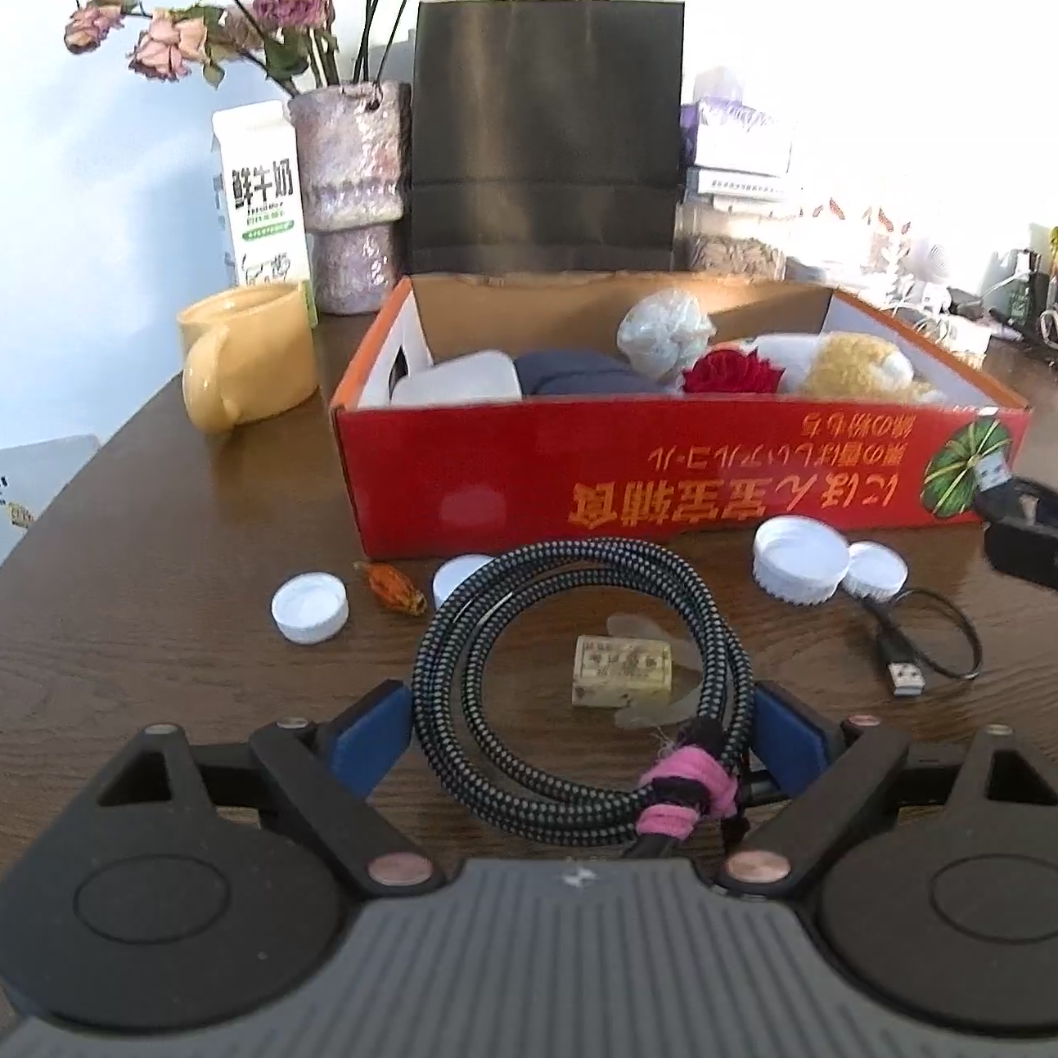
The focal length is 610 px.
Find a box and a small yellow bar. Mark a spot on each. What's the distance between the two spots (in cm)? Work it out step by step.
Box: pixel (667, 477), depth: about 24.0 cm
Small yellow bar: pixel (622, 673), depth: about 19.0 cm
Offset across the image: about 7.0 cm
Depth offset = 24.0 - 19.0 = 5.0 cm
Straight-line distance = sqrt(offset across the image^2 + depth offset^2) = sqrt(7.0^2 + 5.0^2) = 8.6 cm
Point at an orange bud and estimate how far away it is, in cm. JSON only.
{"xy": [393, 585], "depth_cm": 22.4}
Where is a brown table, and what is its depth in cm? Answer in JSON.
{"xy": [135, 649], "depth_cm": 20.0}
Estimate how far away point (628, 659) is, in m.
0.194
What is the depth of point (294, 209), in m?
0.459
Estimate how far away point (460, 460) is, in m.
0.222
